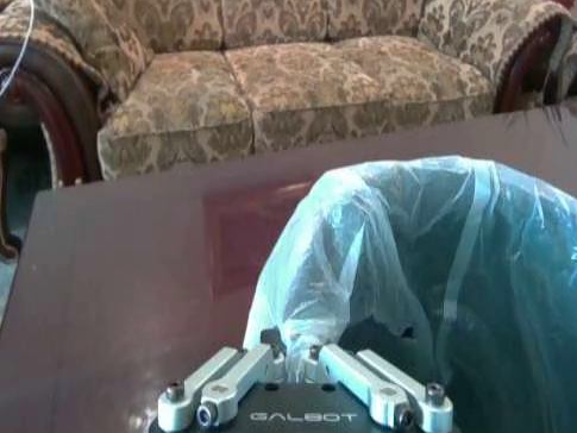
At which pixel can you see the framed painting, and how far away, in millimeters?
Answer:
I'd need a view that shows the framed painting, and this one doesn't.
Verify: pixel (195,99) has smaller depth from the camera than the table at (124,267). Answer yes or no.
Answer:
No.
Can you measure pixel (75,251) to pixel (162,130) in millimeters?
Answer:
598 mm.
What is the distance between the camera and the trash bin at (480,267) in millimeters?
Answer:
295 mm.
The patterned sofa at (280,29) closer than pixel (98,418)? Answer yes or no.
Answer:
No.
